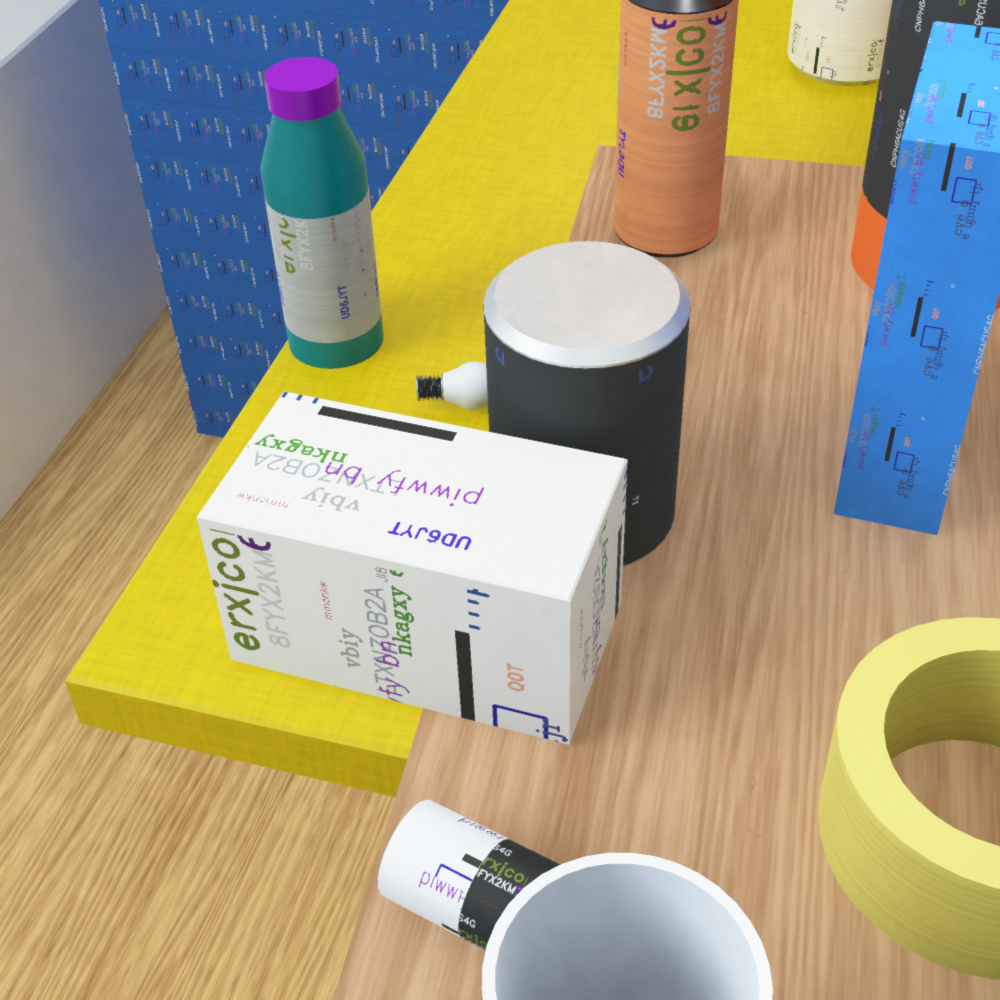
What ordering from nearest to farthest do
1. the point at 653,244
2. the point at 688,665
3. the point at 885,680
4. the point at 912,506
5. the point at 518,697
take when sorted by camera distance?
the point at 885,680, the point at 518,697, the point at 688,665, the point at 912,506, the point at 653,244

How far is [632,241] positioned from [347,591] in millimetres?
306

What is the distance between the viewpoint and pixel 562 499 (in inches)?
19.10

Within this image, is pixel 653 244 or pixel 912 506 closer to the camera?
pixel 912 506

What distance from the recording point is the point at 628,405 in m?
0.50

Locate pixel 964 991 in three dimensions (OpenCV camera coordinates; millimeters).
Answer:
(140, 148, 434)

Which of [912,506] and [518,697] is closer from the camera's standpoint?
[518,697]

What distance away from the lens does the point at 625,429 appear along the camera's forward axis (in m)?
0.51

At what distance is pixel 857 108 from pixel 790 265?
6.61 inches

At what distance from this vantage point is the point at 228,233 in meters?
1.71

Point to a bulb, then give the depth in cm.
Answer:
[457, 386], 62.6 cm

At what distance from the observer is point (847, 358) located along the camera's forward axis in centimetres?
65.8

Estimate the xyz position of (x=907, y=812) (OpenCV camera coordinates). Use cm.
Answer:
(12.0, 9.2, 42.4)

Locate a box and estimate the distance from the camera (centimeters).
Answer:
(420,562), 46.6 centimeters

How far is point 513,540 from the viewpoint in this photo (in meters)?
0.47

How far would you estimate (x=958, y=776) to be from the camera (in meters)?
0.49

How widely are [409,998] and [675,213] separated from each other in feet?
1.33

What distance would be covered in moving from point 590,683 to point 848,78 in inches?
18.67

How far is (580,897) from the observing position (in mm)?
370
